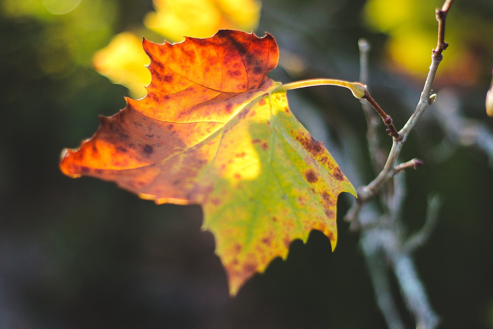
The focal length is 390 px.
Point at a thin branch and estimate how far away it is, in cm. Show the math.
Location: (396, 145)
Edges: (353, 220), (440, 58)
Apparent size = sqrt((440 - 353)**2 + (220 - 58)**2) = 184 px
Actual size ~ 6.7 cm
Depth = focal length * actual size / apparent size = 390 * 6.7 / 184 = 14.2 cm
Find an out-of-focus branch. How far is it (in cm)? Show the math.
Location: (369, 112)
Edges: (361, 39), (378, 172)
Apparent size = sqrt((378 - 361)**2 + (172 - 39)**2) = 134 px
Actual size ~ 7.2 cm
Depth = focal length * actual size / apparent size = 390 * 7.2 / 134 = 21.0 cm
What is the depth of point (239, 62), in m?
0.142
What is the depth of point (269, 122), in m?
0.151
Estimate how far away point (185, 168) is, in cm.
15.2
